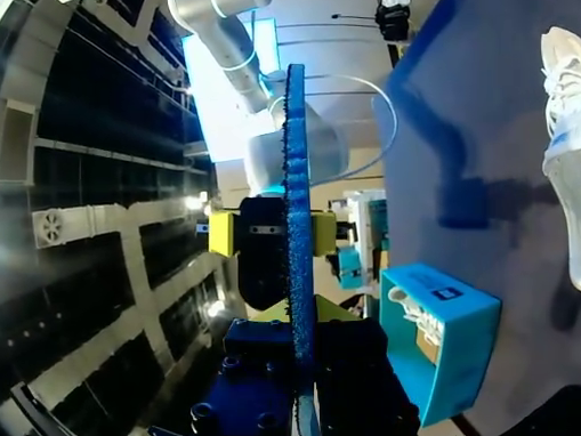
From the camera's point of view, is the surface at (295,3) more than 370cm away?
No
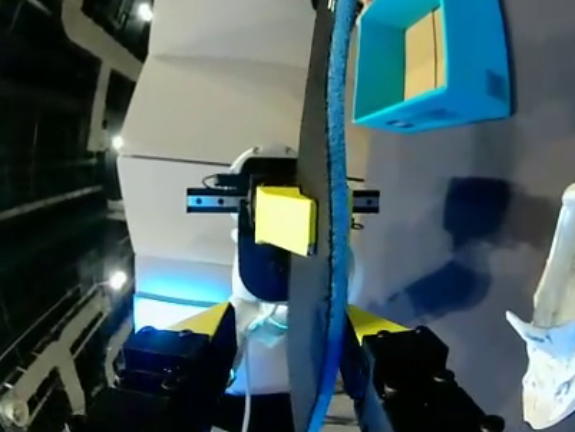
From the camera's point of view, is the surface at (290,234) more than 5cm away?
Yes
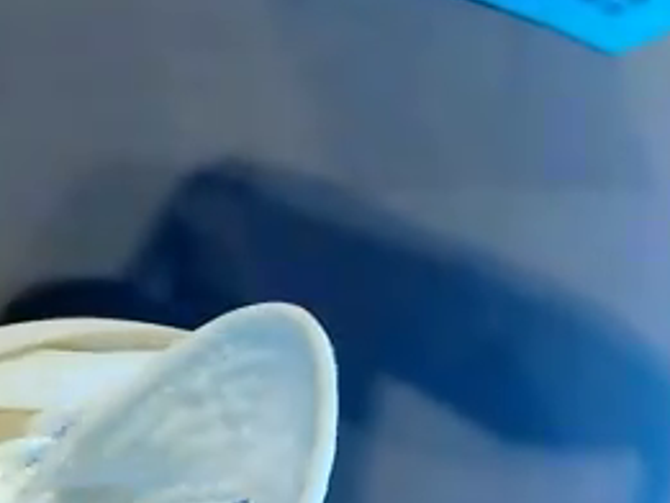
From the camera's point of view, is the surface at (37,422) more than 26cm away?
No
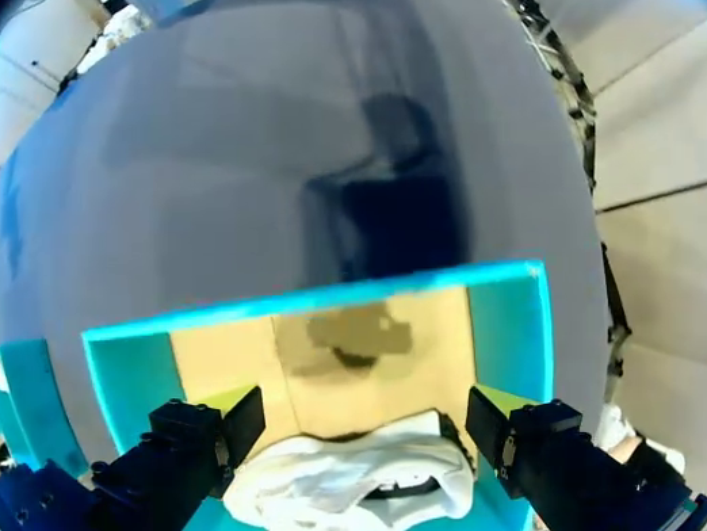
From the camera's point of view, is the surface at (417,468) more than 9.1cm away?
Yes
